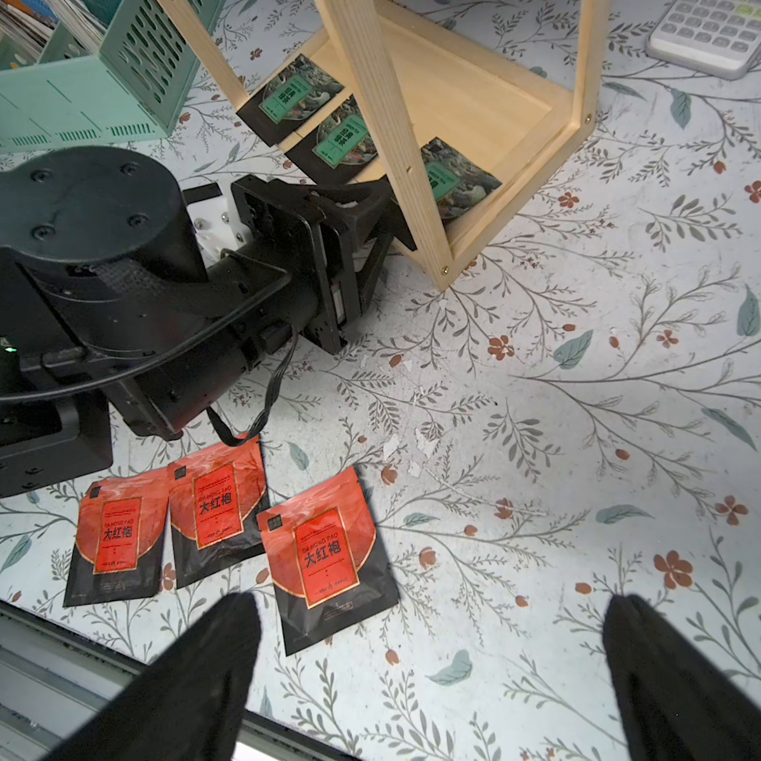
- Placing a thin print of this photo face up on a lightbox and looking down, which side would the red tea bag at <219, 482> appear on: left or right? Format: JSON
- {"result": "left"}
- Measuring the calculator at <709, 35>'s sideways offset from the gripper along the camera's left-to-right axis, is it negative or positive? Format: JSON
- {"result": "positive"}
